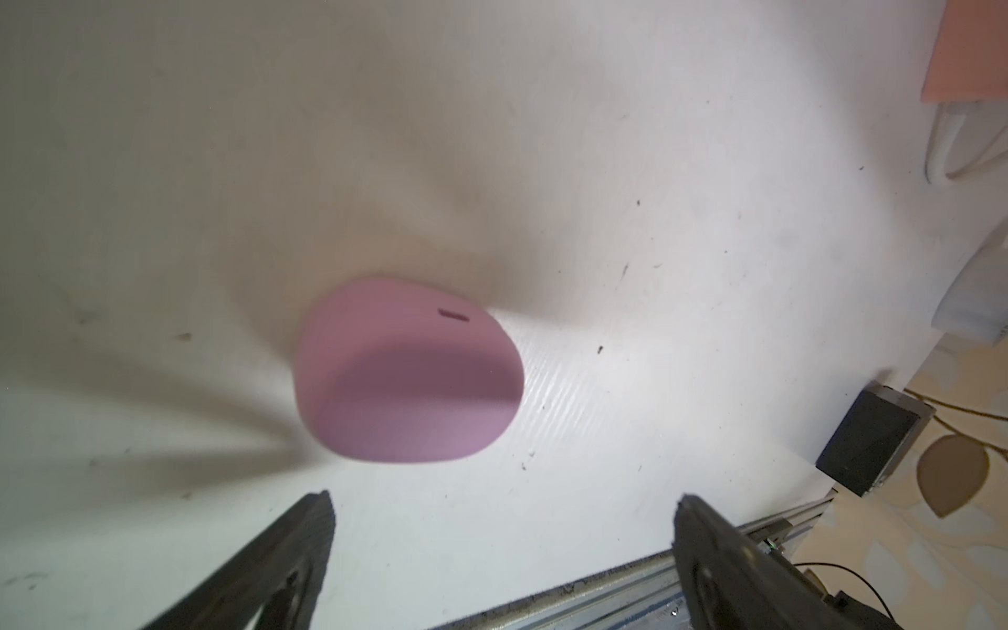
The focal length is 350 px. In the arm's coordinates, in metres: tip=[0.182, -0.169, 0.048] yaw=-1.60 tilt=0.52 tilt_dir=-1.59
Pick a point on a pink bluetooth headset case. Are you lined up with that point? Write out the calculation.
Pink bluetooth headset case: pixel (406, 376)
Where the gripper would land: (449, 422)
Error right in the image ≈ -0.017 m
Error up in the image ≈ 0.041 m
Image right, in the arm's axes = (cos(yaw), sin(yaw)) = (cos(-1.60), sin(-1.60)) = (-0.029, -1.000)
Image up, in the arm's axes = (-sin(yaw), cos(yaw)) = (1.000, -0.029)
Move = error right * image right + error up * image up = -0.017 * (-0.029, -1.000) + 0.041 * (1.000, -0.029) = (0.041, 0.016) m
Target = tip + move = (0.182, -0.169) + (0.041, 0.016) = (0.223, -0.153) m
Length of the move = sqrt(0.041^2 + 0.016^2) = 0.044 m
Lined up (within 0.02 m)? 0.044 >= 0.02, so no
